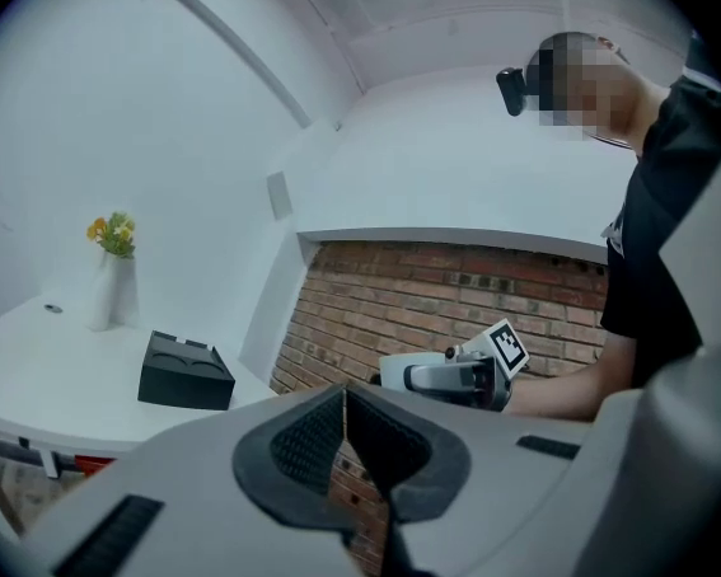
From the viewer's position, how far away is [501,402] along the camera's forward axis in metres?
0.168

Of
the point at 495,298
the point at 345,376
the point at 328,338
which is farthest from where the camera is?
the point at 328,338

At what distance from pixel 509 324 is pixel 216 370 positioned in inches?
22.95

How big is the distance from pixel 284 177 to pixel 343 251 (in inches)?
17.70

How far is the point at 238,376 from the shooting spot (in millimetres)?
547

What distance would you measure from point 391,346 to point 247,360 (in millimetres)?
623

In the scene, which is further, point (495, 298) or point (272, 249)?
point (272, 249)

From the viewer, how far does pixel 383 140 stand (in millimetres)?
881

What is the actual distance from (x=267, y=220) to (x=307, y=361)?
716 mm

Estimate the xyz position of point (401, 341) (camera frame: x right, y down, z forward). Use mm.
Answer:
(143, 183, 647)

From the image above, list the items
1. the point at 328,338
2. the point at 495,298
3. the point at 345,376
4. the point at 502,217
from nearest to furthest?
the point at 502,217 < the point at 495,298 < the point at 345,376 < the point at 328,338

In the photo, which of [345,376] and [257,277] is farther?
[257,277]

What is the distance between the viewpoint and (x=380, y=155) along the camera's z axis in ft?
2.750

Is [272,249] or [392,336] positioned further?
[272,249]

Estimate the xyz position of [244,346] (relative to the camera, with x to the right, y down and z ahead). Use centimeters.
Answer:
(-49.6, 24.9, 71.9)

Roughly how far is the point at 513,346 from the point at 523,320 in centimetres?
42.4

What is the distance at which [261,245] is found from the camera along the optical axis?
0.873 meters

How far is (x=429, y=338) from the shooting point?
0.610 metres

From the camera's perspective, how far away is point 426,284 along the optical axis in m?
0.681

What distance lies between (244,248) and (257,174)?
0.374 metres

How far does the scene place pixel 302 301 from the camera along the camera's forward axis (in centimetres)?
90.7

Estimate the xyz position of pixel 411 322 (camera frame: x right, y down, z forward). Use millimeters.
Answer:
(178, 117, 656)

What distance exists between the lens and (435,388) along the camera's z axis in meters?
0.157
